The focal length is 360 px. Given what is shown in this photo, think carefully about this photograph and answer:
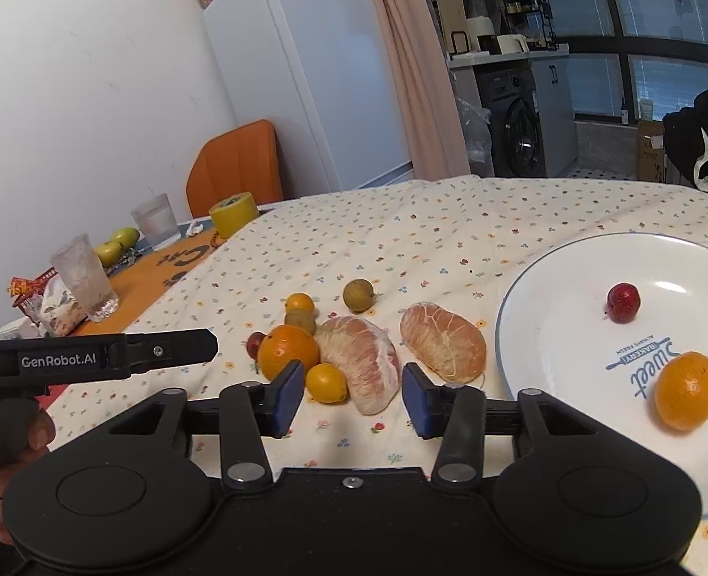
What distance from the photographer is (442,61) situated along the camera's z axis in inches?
41.99

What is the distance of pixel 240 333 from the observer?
0.312 m

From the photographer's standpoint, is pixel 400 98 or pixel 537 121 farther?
pixel 537 121

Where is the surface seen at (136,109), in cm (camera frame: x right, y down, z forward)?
(-81.7, -66.8, 104.5)

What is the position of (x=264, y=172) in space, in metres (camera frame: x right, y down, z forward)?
(-0.281, -0.361, 1.065)

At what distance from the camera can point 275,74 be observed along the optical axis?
95.2 cm

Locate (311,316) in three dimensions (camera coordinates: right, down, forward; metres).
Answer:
(-0.033, 0.023, 0.280)

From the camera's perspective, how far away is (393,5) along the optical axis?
926 millimetres

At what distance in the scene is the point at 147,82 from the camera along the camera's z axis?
103.3cm

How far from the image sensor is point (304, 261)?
399 millimetres

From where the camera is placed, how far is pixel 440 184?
1.513 feet

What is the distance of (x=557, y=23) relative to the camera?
1.751m

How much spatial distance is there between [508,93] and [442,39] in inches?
16.85

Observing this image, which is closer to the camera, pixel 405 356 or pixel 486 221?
pixel 405 356

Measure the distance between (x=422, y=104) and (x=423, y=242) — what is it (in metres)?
0.957

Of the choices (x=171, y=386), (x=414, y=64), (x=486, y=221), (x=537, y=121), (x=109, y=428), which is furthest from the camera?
(x=537, y=121)

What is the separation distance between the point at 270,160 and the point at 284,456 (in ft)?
3.316

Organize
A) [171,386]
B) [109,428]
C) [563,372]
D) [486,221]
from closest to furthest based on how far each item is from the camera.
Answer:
[109,428]
[563,372]
[171,386]
[486,221]

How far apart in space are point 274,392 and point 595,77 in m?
2.883

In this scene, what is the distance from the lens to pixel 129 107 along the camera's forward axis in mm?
1022

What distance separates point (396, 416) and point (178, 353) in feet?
0.421

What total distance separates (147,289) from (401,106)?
99.3cm

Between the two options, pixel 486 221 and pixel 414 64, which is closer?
pixel 486 221
